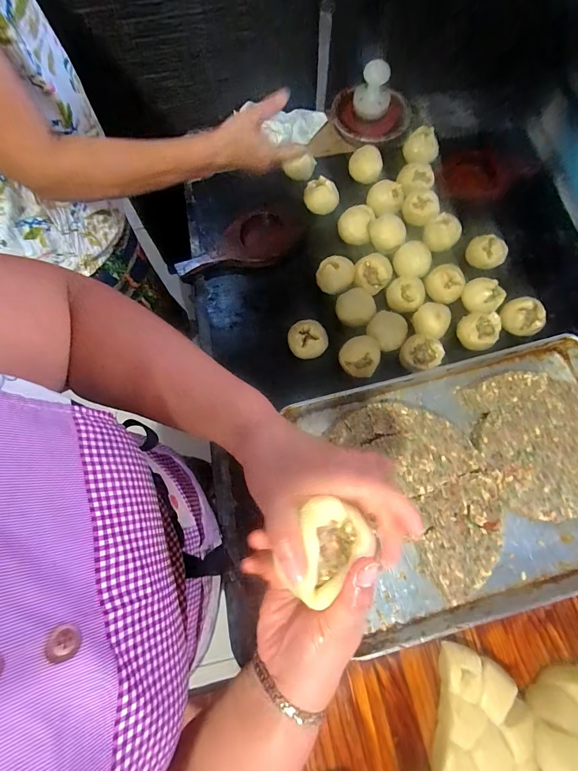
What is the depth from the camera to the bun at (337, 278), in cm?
72.9
